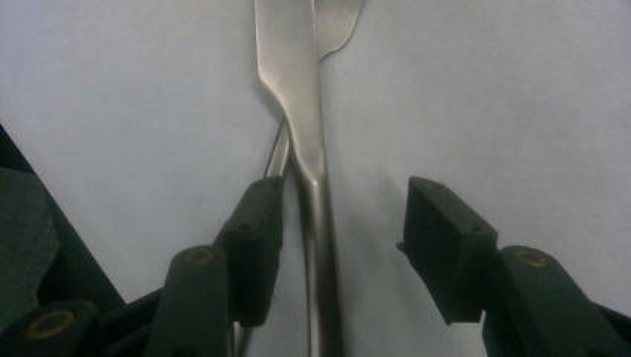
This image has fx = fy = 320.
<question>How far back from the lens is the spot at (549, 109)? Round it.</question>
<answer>12 centimetres</answer>
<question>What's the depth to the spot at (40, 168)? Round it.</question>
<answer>12 centimetres</answer>
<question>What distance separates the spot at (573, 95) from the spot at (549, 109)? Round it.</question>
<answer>1 centimetre</answer>
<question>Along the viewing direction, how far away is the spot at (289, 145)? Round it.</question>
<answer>11 centimetres</answer>
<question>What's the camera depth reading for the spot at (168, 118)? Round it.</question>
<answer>12 centimetres</answer>
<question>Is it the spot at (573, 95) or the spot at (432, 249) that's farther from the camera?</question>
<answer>The spot at (573, 95)</answer>
